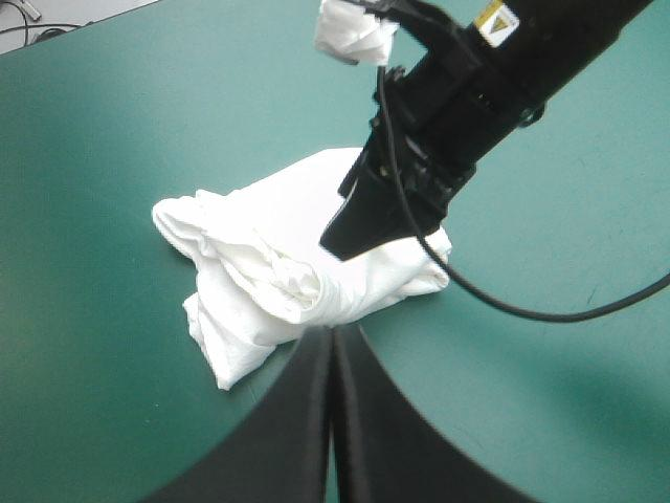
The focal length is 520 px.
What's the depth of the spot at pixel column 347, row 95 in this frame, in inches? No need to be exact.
Roughly 22 inches

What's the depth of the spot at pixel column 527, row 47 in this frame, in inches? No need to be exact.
Roughly 9 inches

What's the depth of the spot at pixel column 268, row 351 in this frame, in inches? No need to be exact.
Roughly 17 inches

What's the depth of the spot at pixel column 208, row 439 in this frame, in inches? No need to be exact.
Roughly 16 inches

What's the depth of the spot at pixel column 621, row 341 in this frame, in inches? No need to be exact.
Roughly 17 inches

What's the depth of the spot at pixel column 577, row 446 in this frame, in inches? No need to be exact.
Roughly 16 inches

